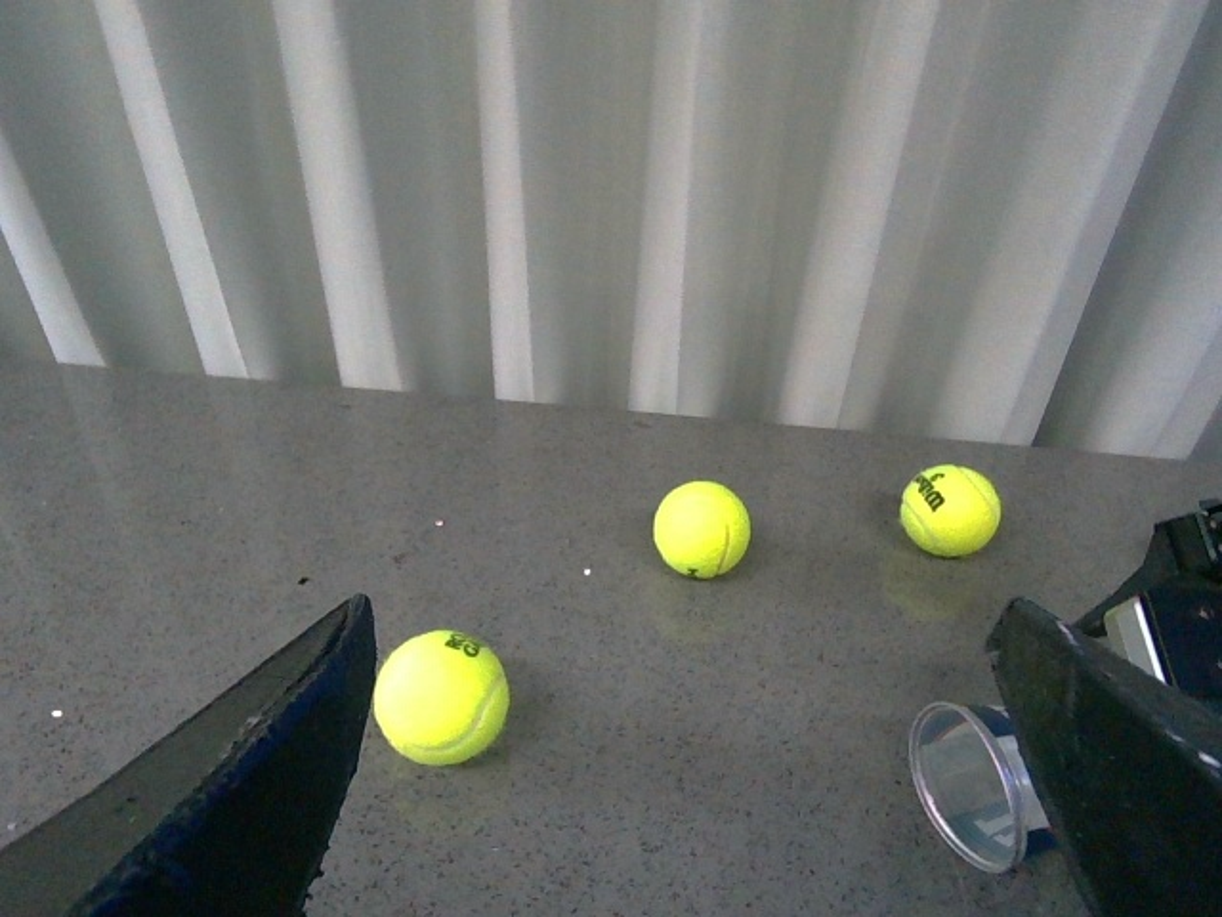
### For a two-finger grasp, how wide is the tennis ball @ 440,688, in centimetres?
The real width of the tennis ball @ 440,688 is roughly 6.5 cm.

